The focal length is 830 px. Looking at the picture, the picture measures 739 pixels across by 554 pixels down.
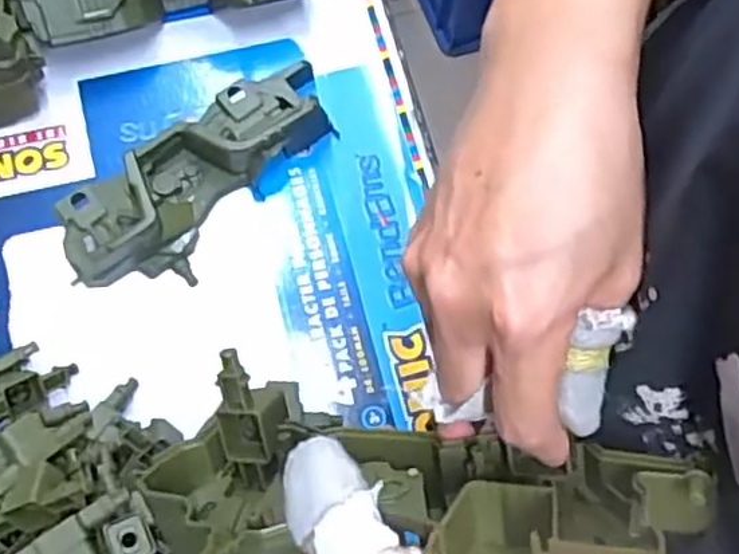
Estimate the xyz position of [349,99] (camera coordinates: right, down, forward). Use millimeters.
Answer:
(-13, -113, 532)

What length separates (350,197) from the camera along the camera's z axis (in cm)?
51.4

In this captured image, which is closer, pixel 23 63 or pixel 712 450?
pixel 712 450

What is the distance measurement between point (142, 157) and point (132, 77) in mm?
77

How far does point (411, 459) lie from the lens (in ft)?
0.979

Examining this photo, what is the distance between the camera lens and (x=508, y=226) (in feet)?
0.752

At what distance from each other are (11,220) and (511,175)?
14.29 inches

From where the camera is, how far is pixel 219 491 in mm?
321

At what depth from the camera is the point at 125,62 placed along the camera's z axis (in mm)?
530

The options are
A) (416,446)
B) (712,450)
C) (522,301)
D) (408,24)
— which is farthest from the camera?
(408,24)

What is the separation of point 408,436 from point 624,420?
0.074 metres

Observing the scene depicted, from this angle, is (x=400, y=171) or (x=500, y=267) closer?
(x=500, y=267)

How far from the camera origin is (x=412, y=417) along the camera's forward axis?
47.5cm

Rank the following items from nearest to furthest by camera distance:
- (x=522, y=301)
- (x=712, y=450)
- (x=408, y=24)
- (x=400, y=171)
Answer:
(x=522, y=301), (x=712, y=450), (x=400, y=171), (x=408, y=24)

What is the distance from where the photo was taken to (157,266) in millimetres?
487

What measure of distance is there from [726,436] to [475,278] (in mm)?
85

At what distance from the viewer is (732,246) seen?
0.208 meters

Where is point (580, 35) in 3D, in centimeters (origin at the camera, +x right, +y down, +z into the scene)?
(5.9, -6.7, 23.6)

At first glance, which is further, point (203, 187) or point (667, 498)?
point (203, 187)

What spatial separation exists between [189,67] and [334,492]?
0.368 meters

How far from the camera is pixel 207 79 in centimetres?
53.5

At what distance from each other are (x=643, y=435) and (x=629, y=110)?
10.6 cm

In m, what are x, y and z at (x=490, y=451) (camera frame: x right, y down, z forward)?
(0.041, 0.059, 0.284)
